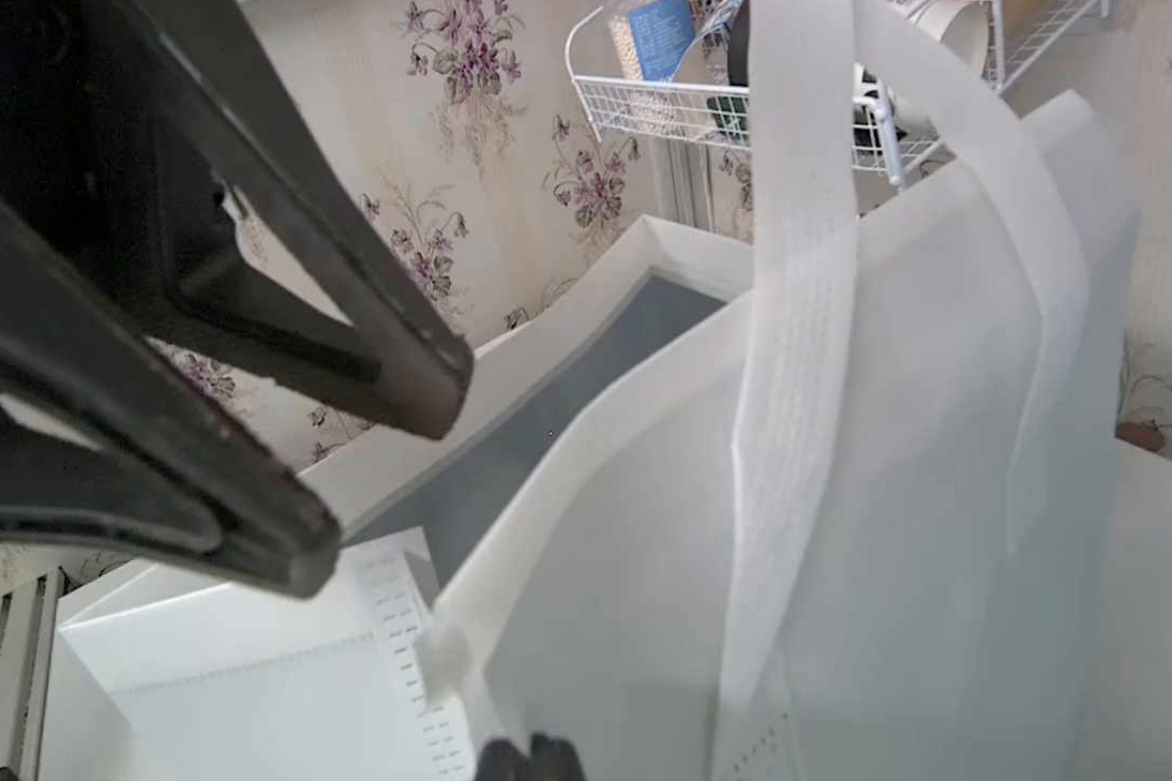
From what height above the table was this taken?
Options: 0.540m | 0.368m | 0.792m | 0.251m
0.368m
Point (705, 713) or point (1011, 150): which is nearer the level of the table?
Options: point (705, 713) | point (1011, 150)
point (705, 713)
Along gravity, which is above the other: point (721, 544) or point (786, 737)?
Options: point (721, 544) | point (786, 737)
point (721, 544)
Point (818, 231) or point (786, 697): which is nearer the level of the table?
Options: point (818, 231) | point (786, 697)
point (786, 697)
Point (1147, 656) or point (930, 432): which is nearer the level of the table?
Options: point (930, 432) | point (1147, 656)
point (1147, 656)
